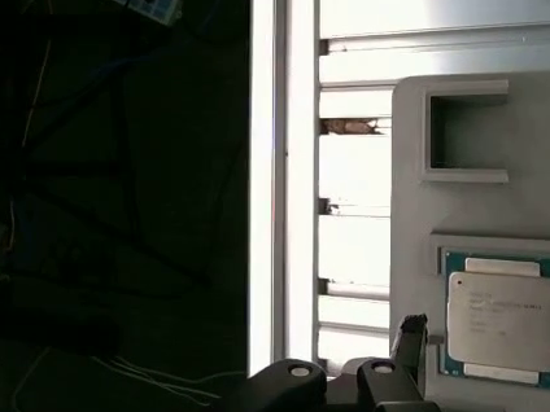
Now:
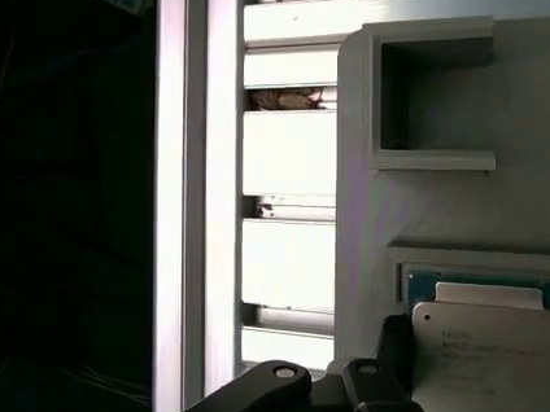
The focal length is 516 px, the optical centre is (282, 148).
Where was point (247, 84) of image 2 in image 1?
[321, 115]
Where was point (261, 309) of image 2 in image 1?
[330, 283]
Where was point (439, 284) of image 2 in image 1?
[467, 259]
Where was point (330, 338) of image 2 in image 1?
[386, 303]
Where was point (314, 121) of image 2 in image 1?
[372, 143]
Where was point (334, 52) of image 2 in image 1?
[388, 92]
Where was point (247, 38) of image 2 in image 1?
[321, 80]
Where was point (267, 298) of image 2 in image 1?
[335, 275]
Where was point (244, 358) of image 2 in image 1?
[320, 319]
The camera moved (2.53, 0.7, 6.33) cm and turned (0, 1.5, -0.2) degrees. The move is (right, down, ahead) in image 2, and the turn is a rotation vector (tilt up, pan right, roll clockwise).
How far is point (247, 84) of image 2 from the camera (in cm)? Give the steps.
Match in image 1: (321, 115)
Lens distortion: small
Without the rotation = (321, 115) rotated by (0, -1.5, 0.2) degrees = (308, 115)
Shift in x = 308 - 247 = 61 px
Pixels from centre = 308 - 282 = 26 px
Depth = (focal length × move right - pixels from centre × move ahead) / shift = (516 × 2.53 - 26 × 6.33) / 61 = (1305.48 - 164.58) / 61 = 1140.9 / 61 = 18.7 cm
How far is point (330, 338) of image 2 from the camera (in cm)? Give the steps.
Match in image 1: (386, 303)
Lens distortion: small
Without the rotation = (386, 303) rotated by (0, -1.5, 0.2) degrees = (371, 303)
Shift in x = 371 - 330 = 41 px
Pixels from centre = 371 - 282 = 89 px
Depth = (focal length × move right - pixels from centre × move ahead) / shift = (516 × 2.53 - 89 × 6.33) / 41 = (1305.48 - 563.37) / 41 = 742.11 / 41 = 18.1 cm
